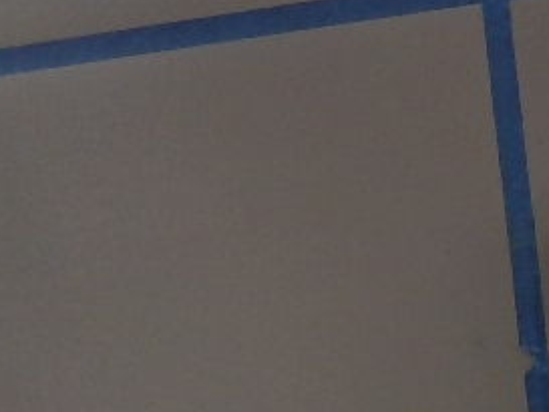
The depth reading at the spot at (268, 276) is 14.1 inches.
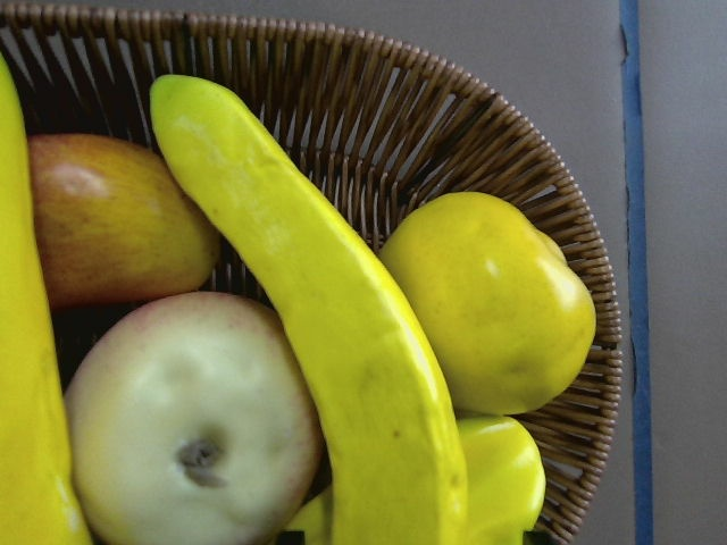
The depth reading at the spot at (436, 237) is 6.4 inches.
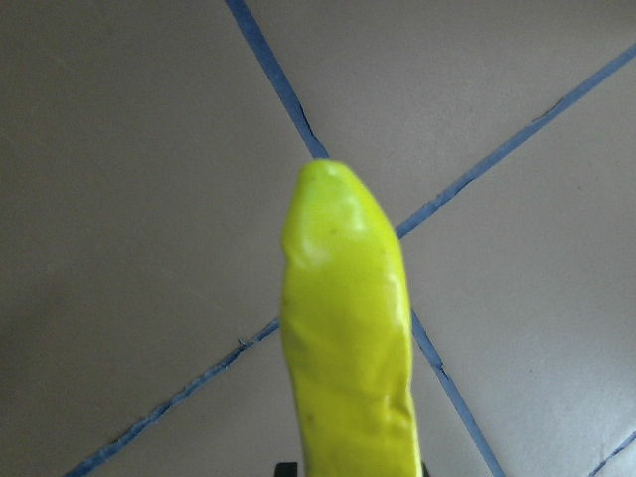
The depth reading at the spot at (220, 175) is 11.0 inches.
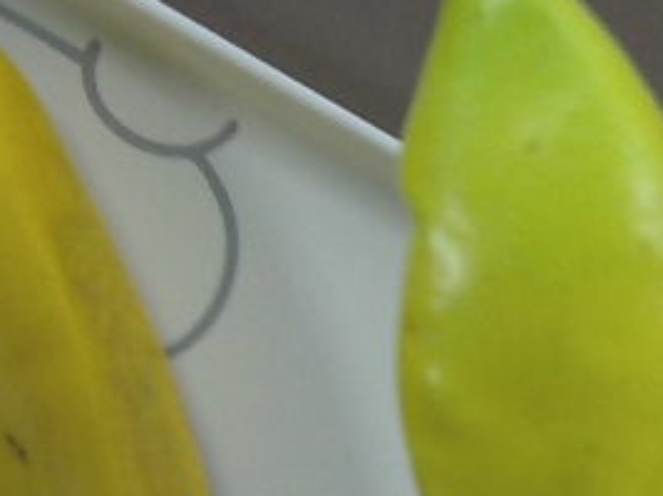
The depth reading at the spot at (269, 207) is 7.8 inches.
